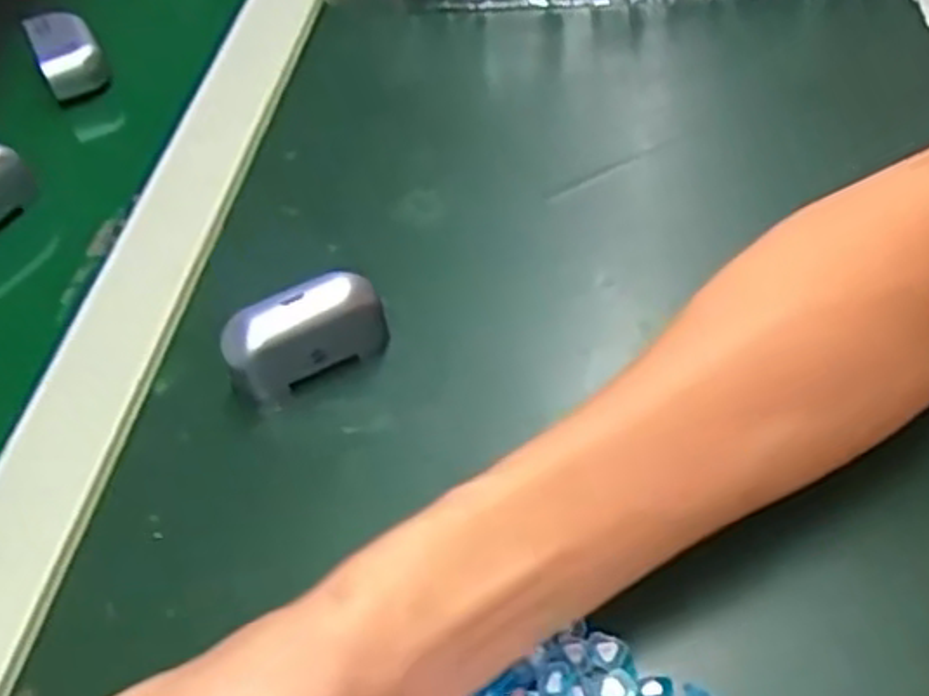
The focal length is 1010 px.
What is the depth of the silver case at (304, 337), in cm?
37.4
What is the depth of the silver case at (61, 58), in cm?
52.6
